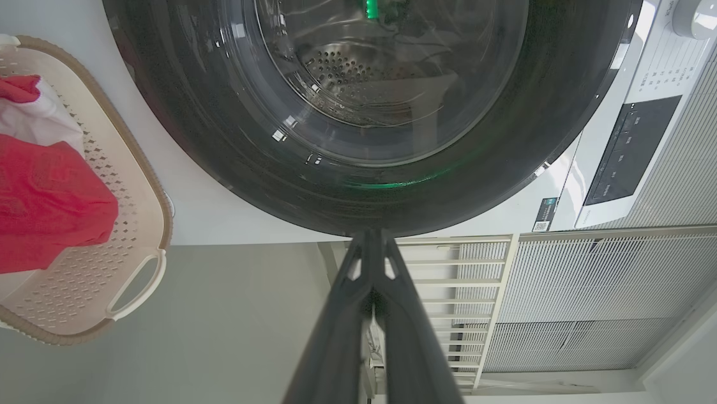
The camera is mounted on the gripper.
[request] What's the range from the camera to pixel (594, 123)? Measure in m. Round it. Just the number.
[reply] 0.34
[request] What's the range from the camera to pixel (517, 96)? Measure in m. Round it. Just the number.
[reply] 0.30
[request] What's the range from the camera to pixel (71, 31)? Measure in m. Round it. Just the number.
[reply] 0.32
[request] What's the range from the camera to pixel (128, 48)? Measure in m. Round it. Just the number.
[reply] 0.29
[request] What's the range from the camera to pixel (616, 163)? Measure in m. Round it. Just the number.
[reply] 0.38
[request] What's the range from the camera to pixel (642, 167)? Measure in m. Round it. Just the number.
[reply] 0.38
